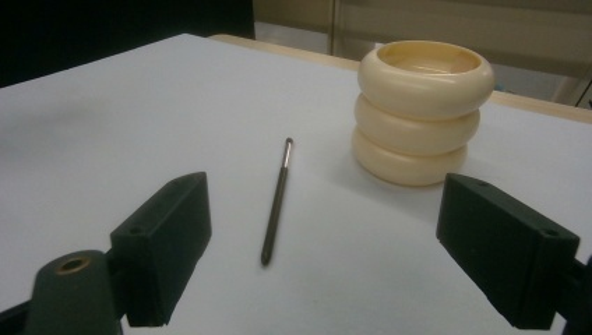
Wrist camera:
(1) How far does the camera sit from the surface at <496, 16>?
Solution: 129.3 centimeters
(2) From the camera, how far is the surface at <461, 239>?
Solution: 8.7 centimeters
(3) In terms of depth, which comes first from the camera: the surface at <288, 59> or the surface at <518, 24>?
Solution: the surface at <288, 59>
